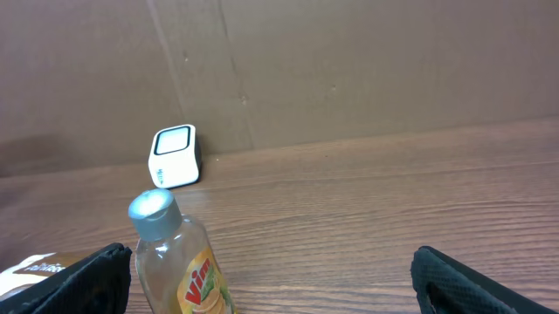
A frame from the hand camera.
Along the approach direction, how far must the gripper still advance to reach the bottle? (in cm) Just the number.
7.8
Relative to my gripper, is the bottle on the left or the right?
left
